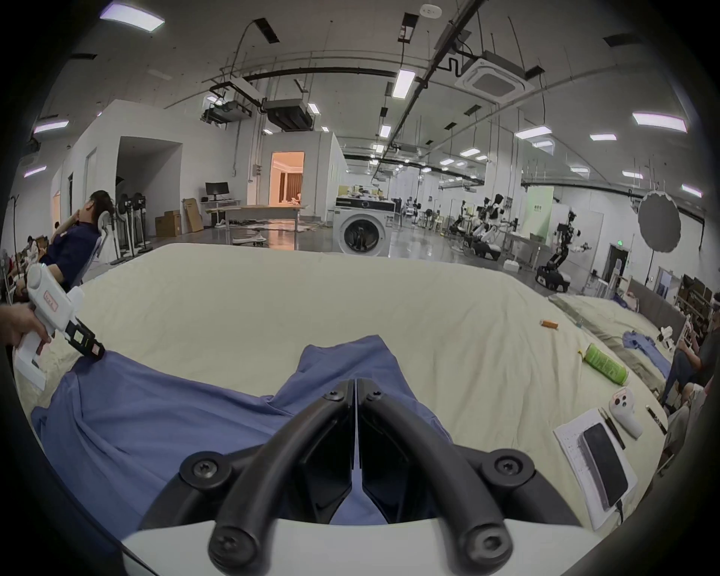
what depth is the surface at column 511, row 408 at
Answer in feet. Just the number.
0.8

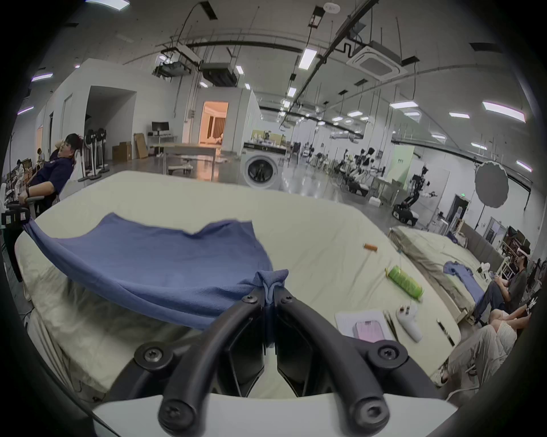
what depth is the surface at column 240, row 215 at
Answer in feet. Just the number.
2.2

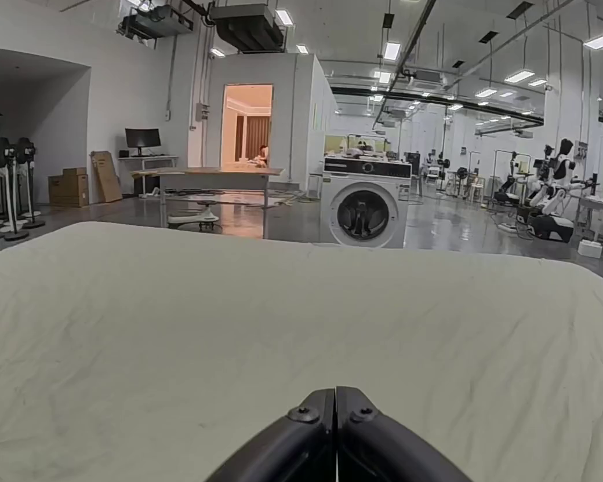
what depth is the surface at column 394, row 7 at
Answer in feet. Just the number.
22.8

